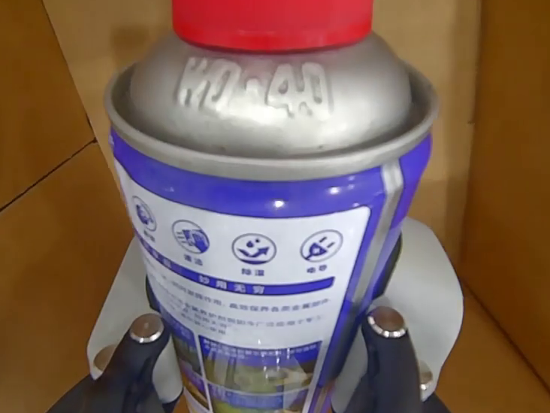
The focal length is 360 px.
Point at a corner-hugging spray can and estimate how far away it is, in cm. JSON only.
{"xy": [273, 143], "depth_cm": 5.6}
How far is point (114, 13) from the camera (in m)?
0.18
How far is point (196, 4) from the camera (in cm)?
5.7
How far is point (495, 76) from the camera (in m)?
0.18
